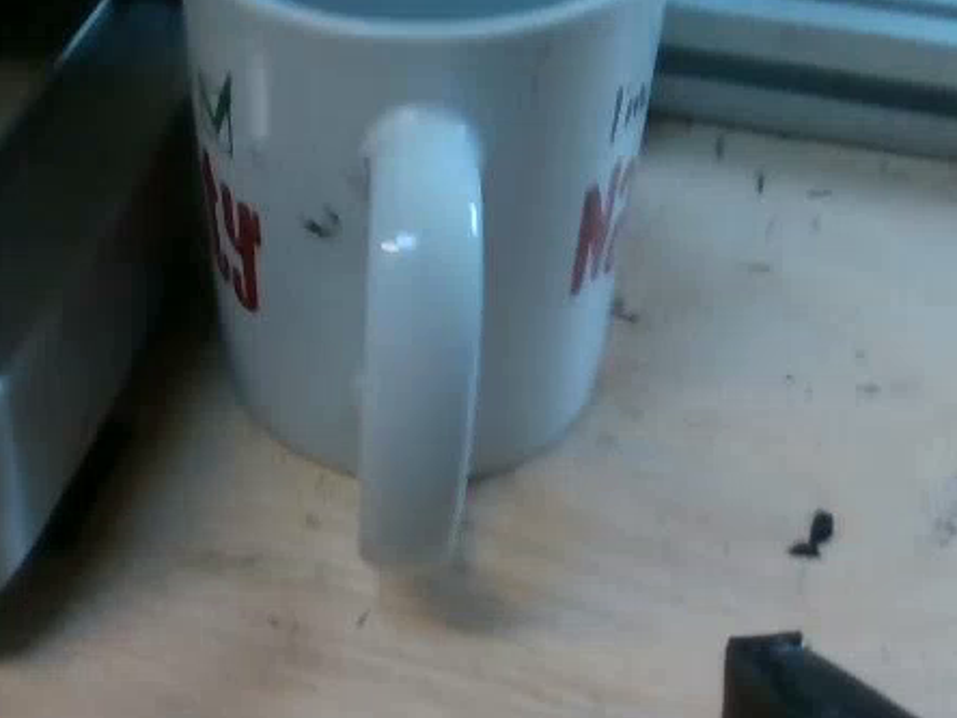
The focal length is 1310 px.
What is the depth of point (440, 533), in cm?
20.8
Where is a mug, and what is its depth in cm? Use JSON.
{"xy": [412, 186], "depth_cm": 19.2}
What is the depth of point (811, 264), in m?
0.305
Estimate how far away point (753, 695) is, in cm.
10.3
